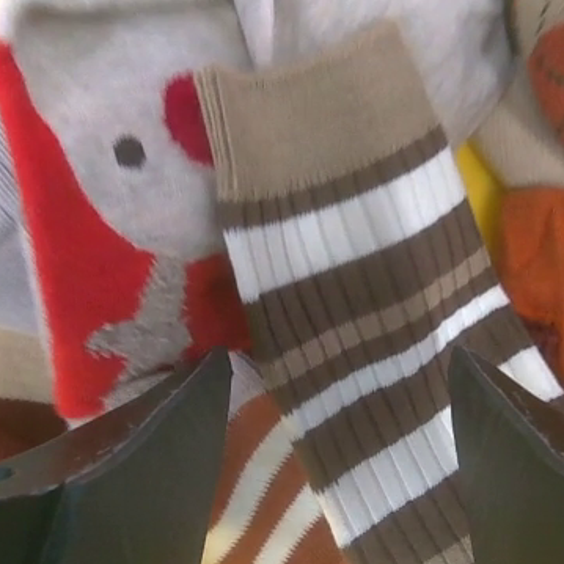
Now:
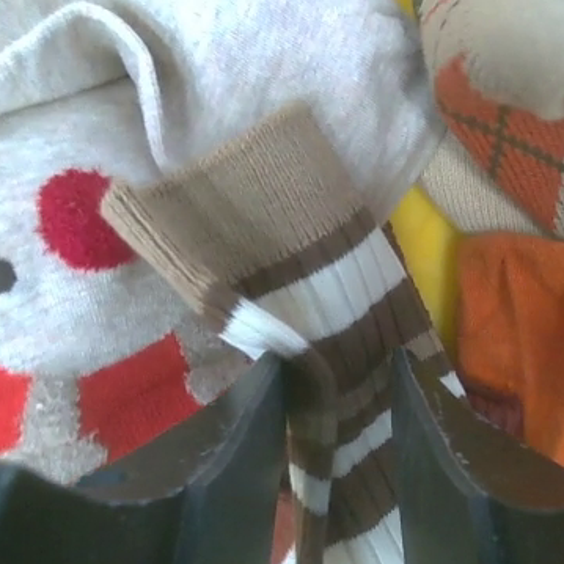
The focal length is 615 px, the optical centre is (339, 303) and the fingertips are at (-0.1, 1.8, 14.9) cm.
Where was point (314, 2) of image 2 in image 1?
out of view
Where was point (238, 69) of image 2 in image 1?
[348, 5]
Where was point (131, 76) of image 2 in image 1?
[236, 0]
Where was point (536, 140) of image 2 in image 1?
out of view
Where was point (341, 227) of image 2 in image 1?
[417, 141]
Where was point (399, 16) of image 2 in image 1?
out of view
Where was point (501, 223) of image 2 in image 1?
[549, 179]
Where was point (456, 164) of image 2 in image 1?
[515, 123]
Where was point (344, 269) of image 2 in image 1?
[418, 179]
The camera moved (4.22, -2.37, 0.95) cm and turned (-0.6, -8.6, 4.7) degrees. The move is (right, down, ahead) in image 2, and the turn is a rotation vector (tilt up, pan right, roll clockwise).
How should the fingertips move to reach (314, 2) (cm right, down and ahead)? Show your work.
Match in image 1: out of view, so can't triangulate
Depth ≈ 14.4 cm
Right of the camera = (x - centre x) · depth / focal length = (314 - 339) · 14.4 / 615 = -0.6 cm
Down from the camera = (y - centre y) · depth / focal length = (2 - 303) · 14.4 / 615 = -7.0 cm
Offset = (right, down, depth) - fingertips = (-0.6, -7.0, 14.4) - (-0.1, 1.8, 14.9) = (-0.5, -8.8, -0.5) cm
If I closed now, would that point be between the fingertips? no
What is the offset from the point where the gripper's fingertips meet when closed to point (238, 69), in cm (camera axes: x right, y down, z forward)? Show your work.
Match in image 1: (348, 5)
Lens distortion: small
With the camera's turn undone = (348, 5) rotated by (0.6, 8.6, -4.7) degrees = (416, -10)
Parallax in x = 416 - 238 = 178 px
Pixels from centre = 416 - 339 = 77 px
Depth = (focal length · move right - pixels from centre · move ahead) / parallax = (615 · 4.22 - 77 · 0.95) / 178 = (2595.3 - 73.15) / 178 = 2522.15 / 178 = 14.2 cm
Right of the camera = (x - centre x) · depth / focal length = (238 - 339) · 14.2 / 615 = -2.3 cm
Down from the camera = (y - centre y) · depth / focal length = (69 - 303) · 14.2 / 615 = -5.4 cm
Offset = (right, down, depth) - fingertips = (-2.3, -5.4, 14.2) - (-0.1, 1.8, 14.9) = (-2.2, -7.2, -0.7) cm
If I closed now, would that point be between the fingertips? no
